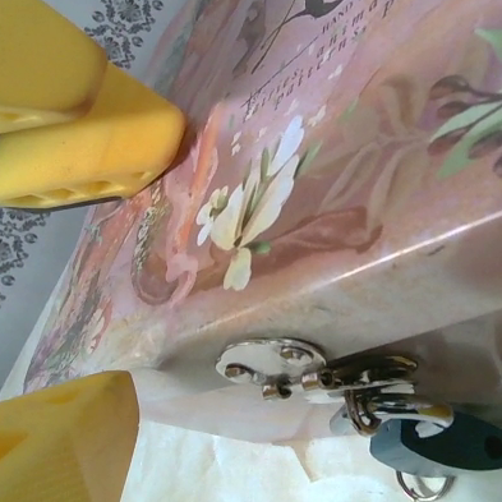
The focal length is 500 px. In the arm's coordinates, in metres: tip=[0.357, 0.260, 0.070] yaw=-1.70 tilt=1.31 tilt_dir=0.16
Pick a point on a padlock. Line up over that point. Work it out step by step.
Padlock: pixel (471, 443)
Going straight down, the gripper lands at: (324, 395)
Gap right in the picture ≈ 0.003 m
Gap up in the picture ≈ -0.002 m
Picture right, in the arm's axes = (cos(yaw), sin(yaw)) = (cos(-1.70), sin(-1.70)) = (-0.129, -0.992)
Picture up, in the arm's axes = (-sin(yaw), cos(yaw)) = (0.992, -0.129)
Move = gap right × picture right + gap up × picture up = 0.003 × (-0.129, -0.992) + (-0.002) × (0.992, -0.129) = (-0.002, -0.003) m
Target = tip + move = (0.357, 0.260) + (-0.002, -0.003) = (0.355, 0.257) m
Distance to move = √((-0.002)² + (-0.003)²) = 0.004 m
Lined up before the move (within 0.02 m)? 0.004 < 0.02, so yes
